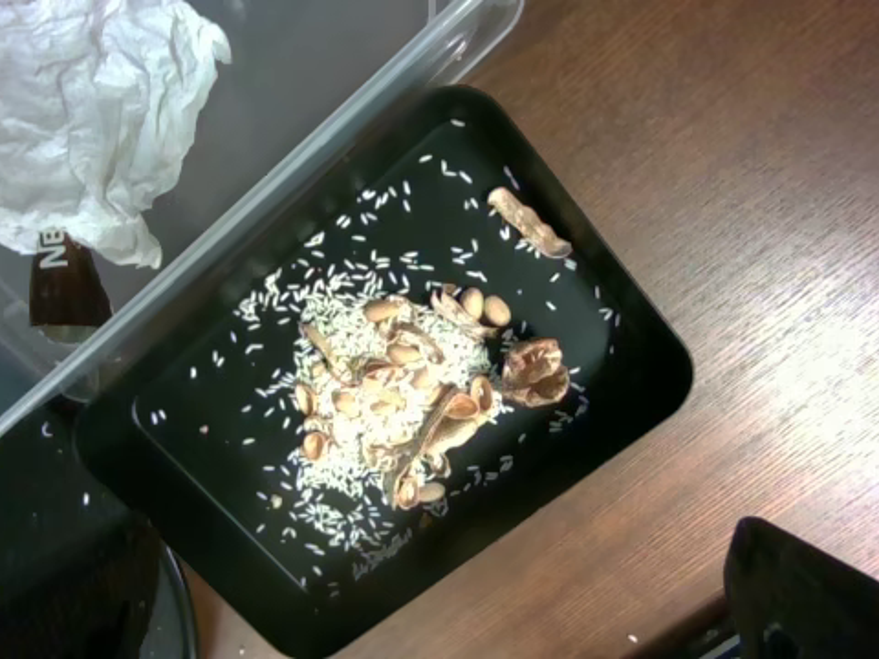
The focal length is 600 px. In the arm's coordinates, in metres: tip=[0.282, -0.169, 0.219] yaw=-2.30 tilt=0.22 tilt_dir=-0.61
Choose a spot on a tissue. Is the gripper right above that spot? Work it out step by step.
Tissue: pixel (54, 85)
Where the gripper would land: (452, 304)
Error right in the picture ≈ -0.162 m
Error up in the picture ≈ 0.099 m
Picture right, in the arm's axes = (cos(yaw), sin(yaw)) = (cos(-2.30), sin(-2.30)) = (-0.666, -0.746)
Picture up, in the arm's axes = (-sin(yaw), cos(yaw)) = (0.746, -0.666)
Move = error right × picture right + error up × picture up = -0.162 × (-0.666, -0.746) + 0.099 × (0.746, -0.666) = (0.182, 0.055) m
Goal = tip + move = (0.282, -0.169) + (0.182, 0.055) = (0.464, -0.114) m
Length of the move = √(0.182² + 0.055²) = 0.190 m
Lined up (within 0.02 m)? 0.190 ≥ 0.02, so no
